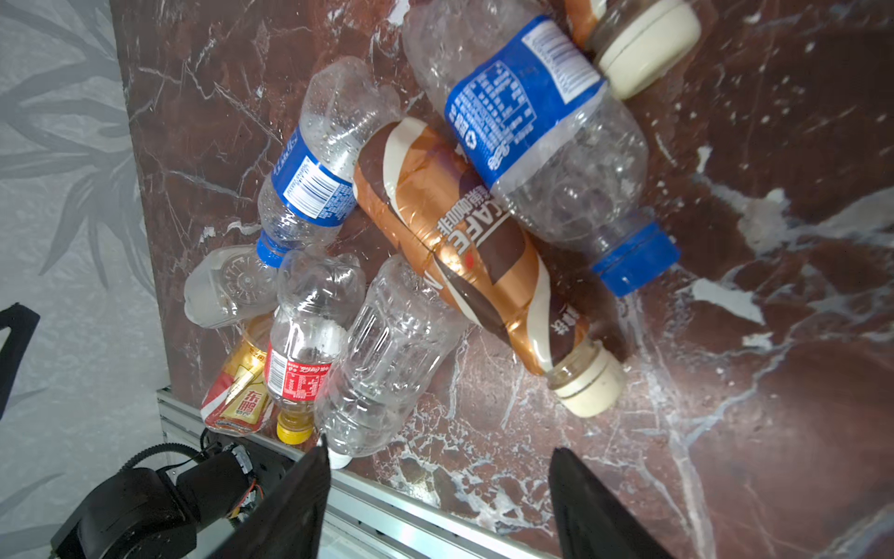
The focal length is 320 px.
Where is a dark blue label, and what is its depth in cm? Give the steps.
Location: (538, 78)
Opposite edges: (484, 62), (546, 133)
Apparent size = sqrt((546 - 484)^2 + (133 - 62)^2) = 94 px
Physical size ≈ 3.8 cm
Depth = focal length * physical size / apparent size = 320 * 3.8 / 94 = 12.9 cm
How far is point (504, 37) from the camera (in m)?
0.137
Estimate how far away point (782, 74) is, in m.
0.122
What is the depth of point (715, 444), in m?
0.145
